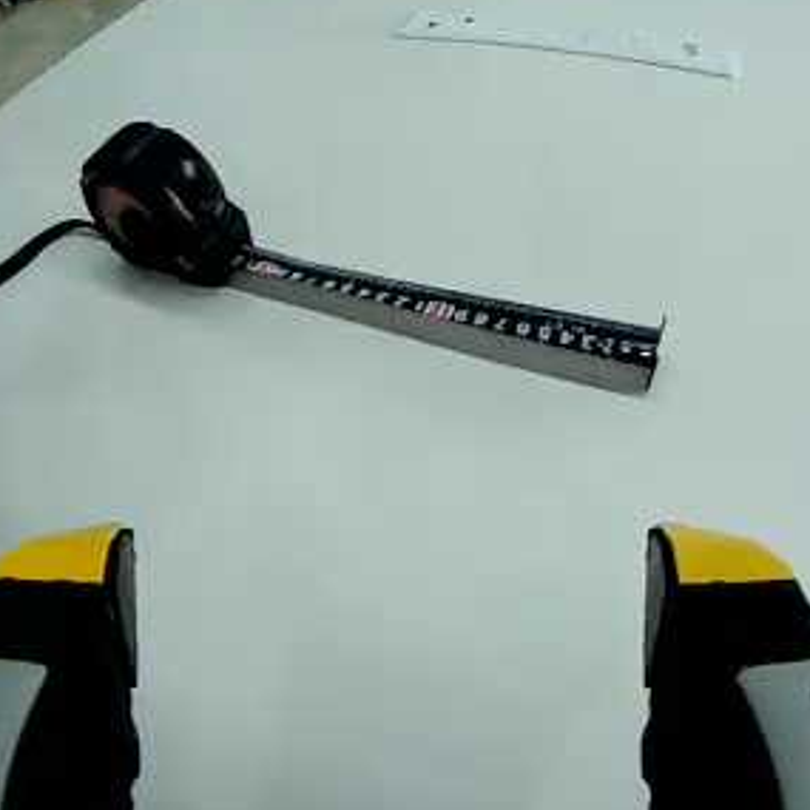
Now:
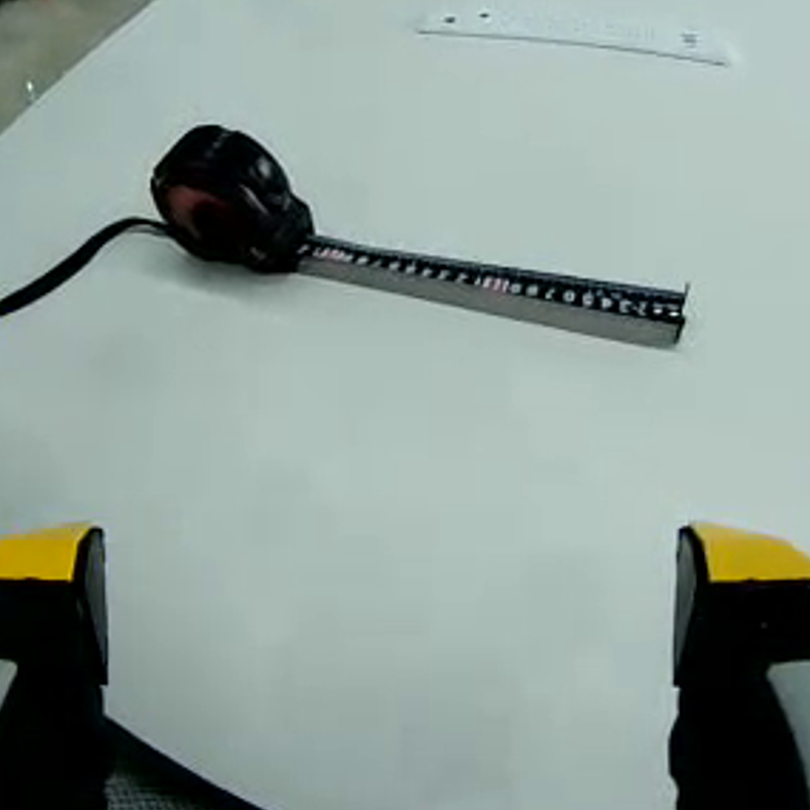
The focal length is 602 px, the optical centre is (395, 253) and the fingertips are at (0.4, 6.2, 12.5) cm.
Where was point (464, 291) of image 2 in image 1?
[410, 317]
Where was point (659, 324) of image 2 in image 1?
[628, 365]
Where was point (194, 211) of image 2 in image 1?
[122, 215]
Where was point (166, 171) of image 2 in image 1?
[94, 170]
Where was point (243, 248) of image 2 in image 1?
[171, 257]
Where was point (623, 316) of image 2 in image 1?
[587, 354]
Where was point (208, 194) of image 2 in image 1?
[133, 197]
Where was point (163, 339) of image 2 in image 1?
[88, 350]
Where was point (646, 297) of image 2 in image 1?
[614, 332]
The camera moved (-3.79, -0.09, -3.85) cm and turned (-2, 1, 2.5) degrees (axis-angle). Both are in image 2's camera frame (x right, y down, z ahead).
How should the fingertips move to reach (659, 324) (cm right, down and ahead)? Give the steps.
Match in image 1: (628, 365)
Lens distortion: too large to triangulate
Depth ≈ 28.2 cm
Right of the camera ≈ 13.3 cm
Down from the camera ≈ 3.6 cm
Offset = (right, down, depth) - fingertips = (13.3, 3.6, 28.2) - (0.4, 6.2, 12.5) = (12.9, -2.6, 15.7) cm
Is that point where the fingertips would close? no
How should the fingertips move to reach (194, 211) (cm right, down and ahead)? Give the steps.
Match in image 1: (122, 215)
Lens distortion: too large to triangulate
Depth ≈ 34.5 cm
Right of the camera ≈ -12.0 cm
Down from the camera ≈ -2.5 cm
Offset = (right, down, depth) - fingertips = (-12.0, -2.5, 34.5) - (0.4, 6.2, 12.5) = (-12.4, -8.7, 22.0) cm
Is that point where the fingertips would close? no
